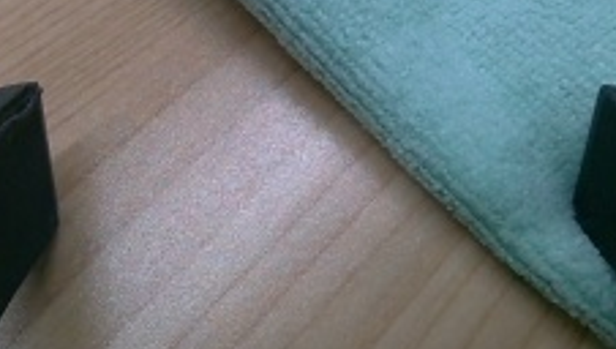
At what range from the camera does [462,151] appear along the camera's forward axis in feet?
0.307

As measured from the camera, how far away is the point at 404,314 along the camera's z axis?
9.6cm

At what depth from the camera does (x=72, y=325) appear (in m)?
0.092

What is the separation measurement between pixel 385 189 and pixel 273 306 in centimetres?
2.7

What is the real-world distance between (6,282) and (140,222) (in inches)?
1.02

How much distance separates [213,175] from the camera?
10.1 cm

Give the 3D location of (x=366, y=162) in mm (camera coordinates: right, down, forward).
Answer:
(10, -2, 103)

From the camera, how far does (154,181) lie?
3.95 inches

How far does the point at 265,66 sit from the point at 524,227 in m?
0.052

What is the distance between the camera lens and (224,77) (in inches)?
4.24

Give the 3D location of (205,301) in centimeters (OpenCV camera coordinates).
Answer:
(-1.6, 2.0, 9.5)

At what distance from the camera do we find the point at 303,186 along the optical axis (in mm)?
102

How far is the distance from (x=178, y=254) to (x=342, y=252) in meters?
0.027

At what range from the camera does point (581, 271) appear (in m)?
0.089

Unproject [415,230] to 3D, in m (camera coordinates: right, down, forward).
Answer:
(0.018, 0.009, 0.101)

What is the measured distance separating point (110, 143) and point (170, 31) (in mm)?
25

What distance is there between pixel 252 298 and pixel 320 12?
48 mm

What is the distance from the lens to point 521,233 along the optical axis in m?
0.091
